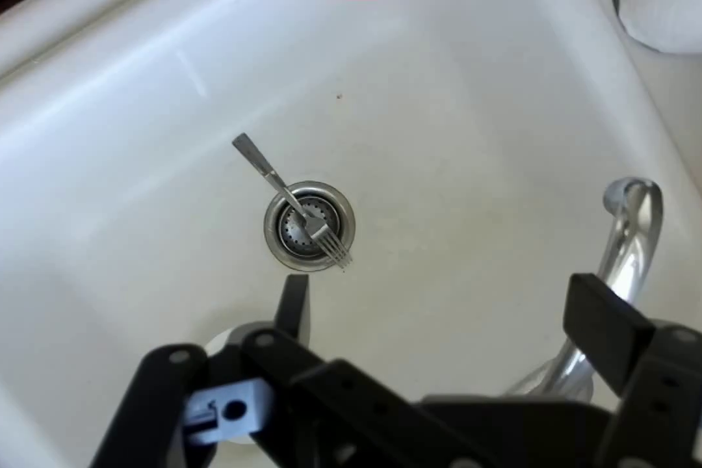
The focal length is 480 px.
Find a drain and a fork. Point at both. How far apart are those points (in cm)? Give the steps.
Drain: pixel (292, 247), depth ≈ 59.5 cm
Fork: pixel (324, 238), depth ≈ 60.0 cm
Offset in the image plane ≈ 4.1 cm
Depth offset = 60.0 - 59.5 = 0.5 cm
Distance = sqrt(offset in the image plane^2 + depth offset^2) = sqrt(4.1^2 + 0.5^2) = 4.1 cm
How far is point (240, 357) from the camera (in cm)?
11.2
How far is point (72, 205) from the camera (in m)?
0.527
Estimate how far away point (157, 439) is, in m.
0.084
